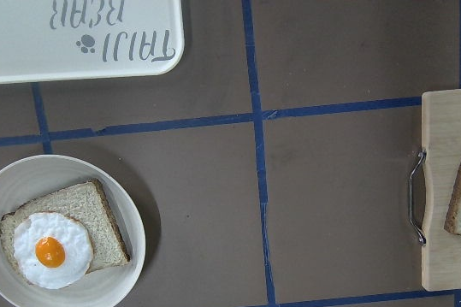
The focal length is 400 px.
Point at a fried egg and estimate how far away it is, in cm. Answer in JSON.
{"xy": [53, 247], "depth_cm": 45.2}
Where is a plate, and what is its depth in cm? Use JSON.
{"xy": [32, 177], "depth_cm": 45.1}
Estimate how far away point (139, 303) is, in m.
0.503
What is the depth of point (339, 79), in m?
0.448
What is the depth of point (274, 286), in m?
0.499
